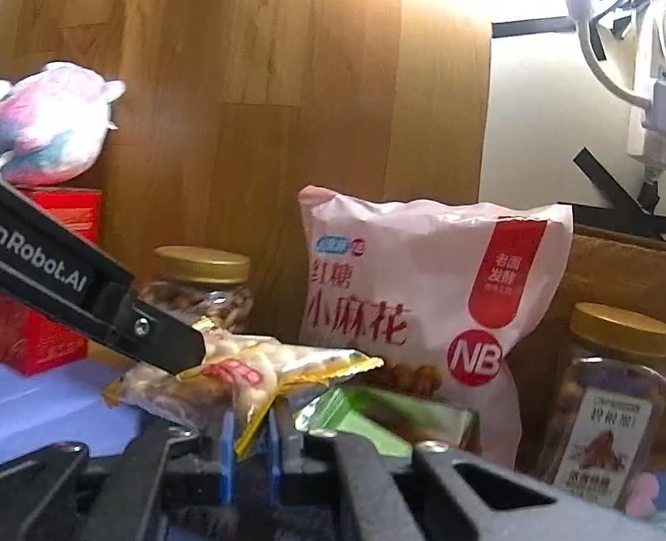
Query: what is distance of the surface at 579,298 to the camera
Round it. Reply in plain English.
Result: It's 0.40 metres away.
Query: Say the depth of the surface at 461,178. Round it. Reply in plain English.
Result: It's about 0.44 metres away.
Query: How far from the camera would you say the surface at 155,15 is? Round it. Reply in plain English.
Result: That's 0.50 metres.
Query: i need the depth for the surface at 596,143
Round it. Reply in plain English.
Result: Around 0.41 metres.
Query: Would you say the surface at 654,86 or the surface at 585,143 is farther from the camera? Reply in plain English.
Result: The surface at 585,143 is further.
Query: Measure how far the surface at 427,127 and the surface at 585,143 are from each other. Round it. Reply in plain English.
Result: That's roughly 0.15 metres.
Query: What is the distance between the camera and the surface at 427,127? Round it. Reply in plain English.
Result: It's 0.44 metres away.
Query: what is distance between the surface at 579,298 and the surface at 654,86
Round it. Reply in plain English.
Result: Around 0.19 metres.
